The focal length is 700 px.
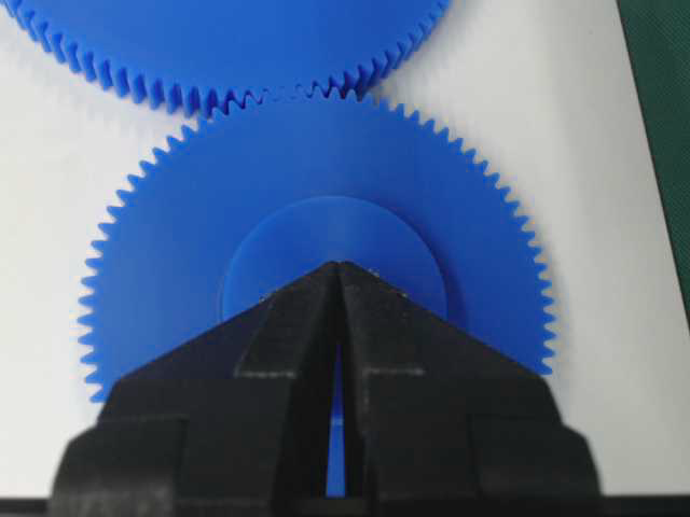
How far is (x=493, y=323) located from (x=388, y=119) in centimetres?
5.9

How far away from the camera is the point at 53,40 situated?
0.573 ft

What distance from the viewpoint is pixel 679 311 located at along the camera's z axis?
208mm

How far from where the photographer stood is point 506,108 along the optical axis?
0.21 meters

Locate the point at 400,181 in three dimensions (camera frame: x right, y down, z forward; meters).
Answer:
(0.015, -0.022, 0.180)

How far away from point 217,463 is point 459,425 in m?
0.03

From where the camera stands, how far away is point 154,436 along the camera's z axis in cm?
7.1

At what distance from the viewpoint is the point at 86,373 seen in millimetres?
186

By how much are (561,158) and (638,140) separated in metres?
0.03

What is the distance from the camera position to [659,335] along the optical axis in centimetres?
20.7

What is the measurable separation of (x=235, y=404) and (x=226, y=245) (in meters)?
0.10

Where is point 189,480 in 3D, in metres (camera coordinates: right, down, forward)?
(-0.014, 0.020, 0.066)

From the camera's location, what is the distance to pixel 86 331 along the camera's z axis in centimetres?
18.3

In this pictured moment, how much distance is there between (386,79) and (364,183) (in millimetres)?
42

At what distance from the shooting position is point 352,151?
0.18 m

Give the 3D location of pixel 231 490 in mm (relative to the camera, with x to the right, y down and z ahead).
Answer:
(-10, 21, 65)

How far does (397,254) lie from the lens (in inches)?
6.84

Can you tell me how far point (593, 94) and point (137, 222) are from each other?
0.455 feet
